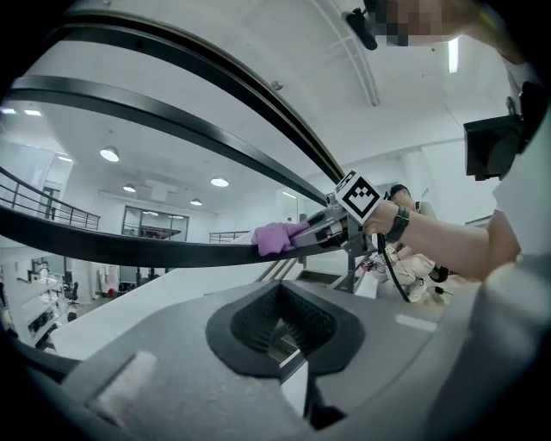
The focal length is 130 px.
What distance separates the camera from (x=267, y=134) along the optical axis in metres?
3.378

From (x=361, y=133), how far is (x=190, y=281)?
374.2cm

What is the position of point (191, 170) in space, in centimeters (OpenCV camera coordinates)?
(-343.5, -182.1, 451.7)

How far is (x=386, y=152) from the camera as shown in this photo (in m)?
1.755

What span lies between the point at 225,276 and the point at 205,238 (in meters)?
6.343

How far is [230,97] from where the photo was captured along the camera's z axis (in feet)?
7.308

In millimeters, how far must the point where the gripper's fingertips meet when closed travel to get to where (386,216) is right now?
235

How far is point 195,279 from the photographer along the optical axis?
4.286ft

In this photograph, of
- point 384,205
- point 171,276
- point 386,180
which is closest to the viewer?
point 384,205

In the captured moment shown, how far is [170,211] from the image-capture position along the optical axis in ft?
18.841

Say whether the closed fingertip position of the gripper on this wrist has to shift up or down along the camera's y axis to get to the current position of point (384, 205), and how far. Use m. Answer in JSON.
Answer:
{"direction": "up", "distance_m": 0.073}

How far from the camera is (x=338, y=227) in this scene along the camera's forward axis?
22.8 centimetres

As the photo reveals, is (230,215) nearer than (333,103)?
No

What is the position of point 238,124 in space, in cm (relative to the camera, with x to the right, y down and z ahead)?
(-102.1, -242.5, 298.0)

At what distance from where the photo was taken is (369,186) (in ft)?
0.636

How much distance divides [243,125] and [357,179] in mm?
3832

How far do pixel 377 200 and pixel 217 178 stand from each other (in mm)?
3828

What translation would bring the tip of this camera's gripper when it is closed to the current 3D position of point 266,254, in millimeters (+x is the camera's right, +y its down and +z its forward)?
(-27, 14, 110)

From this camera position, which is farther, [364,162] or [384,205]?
[364,162]

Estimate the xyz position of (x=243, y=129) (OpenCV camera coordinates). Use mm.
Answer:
(-942, -2377, 3161)

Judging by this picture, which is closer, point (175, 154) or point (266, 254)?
point (266, 254)

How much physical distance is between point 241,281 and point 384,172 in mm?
4591

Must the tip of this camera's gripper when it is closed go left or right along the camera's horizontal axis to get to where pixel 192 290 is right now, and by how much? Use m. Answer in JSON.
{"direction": "left", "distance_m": 1.005}

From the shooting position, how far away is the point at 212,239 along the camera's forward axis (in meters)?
6.757

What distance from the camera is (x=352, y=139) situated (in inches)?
88.32

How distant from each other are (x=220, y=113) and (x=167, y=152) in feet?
8.230

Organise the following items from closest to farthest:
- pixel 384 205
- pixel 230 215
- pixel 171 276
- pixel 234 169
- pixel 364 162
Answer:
pixel 384 205 < pixel 171 276 < pixel 364 162 < pixel 234 169 < pixel 230 215
